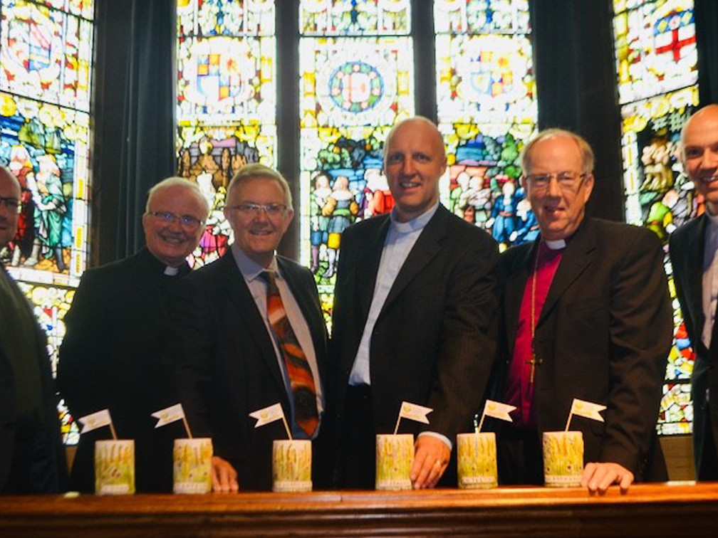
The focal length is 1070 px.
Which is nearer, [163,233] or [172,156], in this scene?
[163,233]

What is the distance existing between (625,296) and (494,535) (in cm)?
93

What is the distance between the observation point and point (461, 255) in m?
3.14

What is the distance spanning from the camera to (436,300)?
309 cm

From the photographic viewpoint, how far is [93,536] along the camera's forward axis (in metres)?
2.21

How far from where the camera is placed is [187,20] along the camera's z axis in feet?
21.9

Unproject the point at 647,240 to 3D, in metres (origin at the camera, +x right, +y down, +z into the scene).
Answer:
(0.80, -0.08, 2.97)

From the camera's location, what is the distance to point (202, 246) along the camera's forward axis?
6.14 meters

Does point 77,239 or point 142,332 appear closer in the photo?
point 142,332

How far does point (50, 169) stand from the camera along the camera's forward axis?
6.01 meters

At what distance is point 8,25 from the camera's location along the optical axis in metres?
6.01

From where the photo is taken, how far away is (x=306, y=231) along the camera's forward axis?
246 inches

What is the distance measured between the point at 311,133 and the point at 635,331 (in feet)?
12.8

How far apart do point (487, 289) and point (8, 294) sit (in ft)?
5.46

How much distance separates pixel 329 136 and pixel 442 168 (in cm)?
319

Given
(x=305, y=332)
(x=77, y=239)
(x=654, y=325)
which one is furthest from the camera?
(x=77, y=239)

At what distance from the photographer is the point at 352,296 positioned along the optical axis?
130 inches

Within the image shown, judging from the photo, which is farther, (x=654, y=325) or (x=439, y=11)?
(x=439, y=11)

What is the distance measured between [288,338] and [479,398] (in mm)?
677

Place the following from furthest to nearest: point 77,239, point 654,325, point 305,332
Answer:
point 77,239, point 305,332, point 654,325

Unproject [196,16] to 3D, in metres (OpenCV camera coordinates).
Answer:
(-1.01, -1.57, 6.67)

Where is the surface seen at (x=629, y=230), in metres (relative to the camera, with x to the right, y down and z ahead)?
(0.76, -0.11, 2.99)

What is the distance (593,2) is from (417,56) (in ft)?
3.59
